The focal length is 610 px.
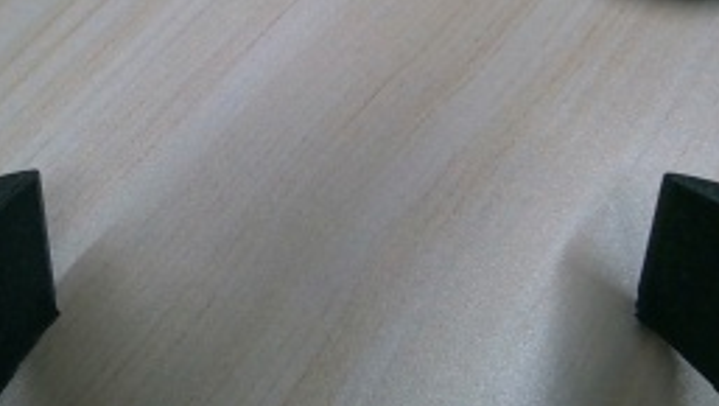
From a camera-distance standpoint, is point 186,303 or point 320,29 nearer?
point 186,303

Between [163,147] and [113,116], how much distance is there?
0.012 m

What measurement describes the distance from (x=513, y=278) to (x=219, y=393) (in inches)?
1.96

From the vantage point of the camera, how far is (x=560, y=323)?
0.101m

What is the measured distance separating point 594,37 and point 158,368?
0.102 meters

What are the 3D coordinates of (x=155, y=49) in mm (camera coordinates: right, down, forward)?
(-40, -30, 113)

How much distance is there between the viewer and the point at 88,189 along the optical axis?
101 millimetres

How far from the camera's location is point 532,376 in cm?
9.7

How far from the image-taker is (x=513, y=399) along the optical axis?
0.096 m

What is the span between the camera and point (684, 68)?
0.404 ft

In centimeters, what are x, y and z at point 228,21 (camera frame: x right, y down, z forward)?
(-2.6, -3.7, 11.7)

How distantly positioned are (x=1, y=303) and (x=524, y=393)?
7.4cm

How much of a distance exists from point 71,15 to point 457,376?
0.322 ft

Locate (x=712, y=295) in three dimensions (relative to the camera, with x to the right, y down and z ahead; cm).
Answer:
(4.2, 1.1, 7.9)

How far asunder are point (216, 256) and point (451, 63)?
5.8 centimetres

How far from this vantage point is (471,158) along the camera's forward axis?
111 mm

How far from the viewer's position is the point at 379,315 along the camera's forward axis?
99mm

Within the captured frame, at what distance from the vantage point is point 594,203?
0.359 feet

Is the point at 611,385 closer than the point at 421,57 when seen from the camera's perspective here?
Yes

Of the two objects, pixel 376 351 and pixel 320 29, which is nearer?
pixel 376 351

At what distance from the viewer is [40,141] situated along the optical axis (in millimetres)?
103
